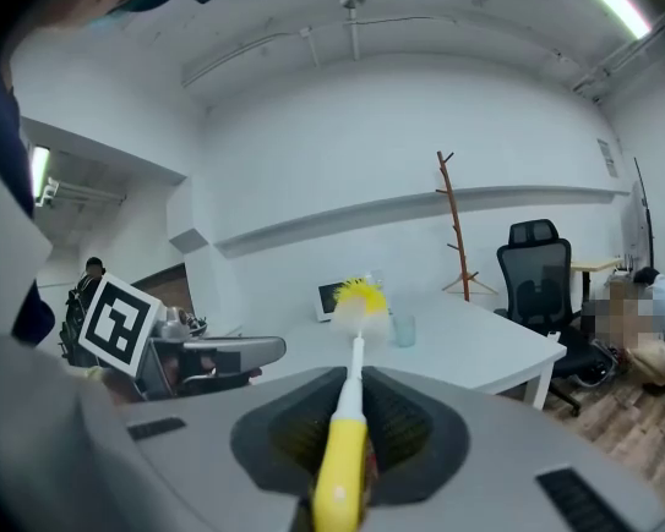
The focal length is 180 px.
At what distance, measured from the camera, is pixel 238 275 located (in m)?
1.63

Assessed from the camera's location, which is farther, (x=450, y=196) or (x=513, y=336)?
(x=450, y=196)

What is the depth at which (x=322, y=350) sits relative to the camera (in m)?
0.67

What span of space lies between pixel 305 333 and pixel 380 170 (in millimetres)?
1199

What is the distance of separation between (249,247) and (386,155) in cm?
135.9

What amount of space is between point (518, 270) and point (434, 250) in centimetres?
63.0

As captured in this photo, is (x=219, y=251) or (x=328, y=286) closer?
(x=328, y=286)

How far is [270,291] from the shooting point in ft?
5.14

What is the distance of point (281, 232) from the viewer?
60.53 inches

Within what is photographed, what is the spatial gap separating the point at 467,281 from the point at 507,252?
1.225ft

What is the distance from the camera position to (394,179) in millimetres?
1226

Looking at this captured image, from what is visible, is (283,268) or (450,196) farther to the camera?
(283,268)

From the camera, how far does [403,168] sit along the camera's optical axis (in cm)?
121.2

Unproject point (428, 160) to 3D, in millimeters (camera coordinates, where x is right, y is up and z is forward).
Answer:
(693, 798, 1173)

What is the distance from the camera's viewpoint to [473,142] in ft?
3.57

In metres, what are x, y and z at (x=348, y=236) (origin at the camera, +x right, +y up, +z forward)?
(0.123, 0.231, 1.432)

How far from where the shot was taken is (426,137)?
116.8 cm
